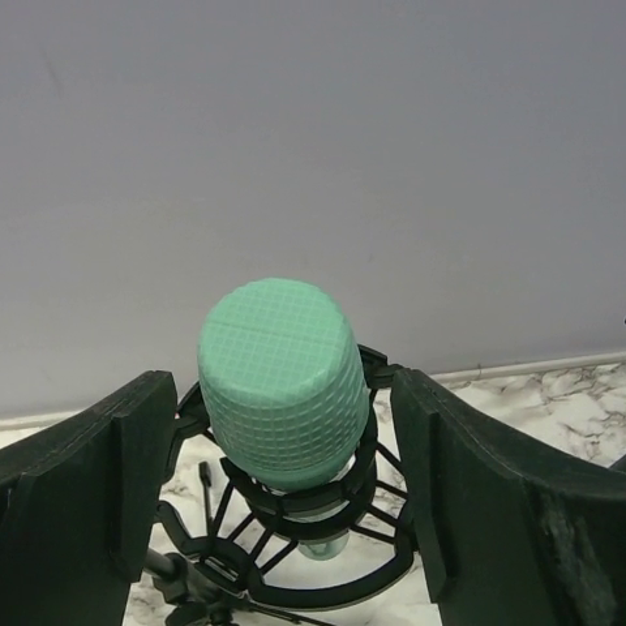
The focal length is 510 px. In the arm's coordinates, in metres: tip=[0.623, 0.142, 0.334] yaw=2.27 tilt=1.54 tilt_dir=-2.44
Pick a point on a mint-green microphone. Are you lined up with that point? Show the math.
Mint-green microphone: pixel (282, 391)
Going straight down, the gripper lands at: (282, 383)
Gap right in the image ≈ 0.005 m
Gap up in the image ≈ -0.022 m
Image right, in the arm's axes = (cos(yaw), sin(yaw)) = (cos(2.27), sin(2.27)) = (-0.644, 0.765)
Image up, in the arm's axes = (-sin(yaw), cos(yaw)) = (-0.765, -0.644)
Move = gap right · image right + gap up · image up = 0.005 · (-0.644, 0.765) + (-0.022) · (-0.765, -0.644) = (0.014, 0.018) m
Goal = tip + move = (0.623, 0.142) + (0.014, 0.018) = (0.637, 0.160) m
Distance to move = √(0.014² + 0.018²) = 0.023 m
Lined up (within 0.02 m)? 0.023 ≥ 0.02, so no
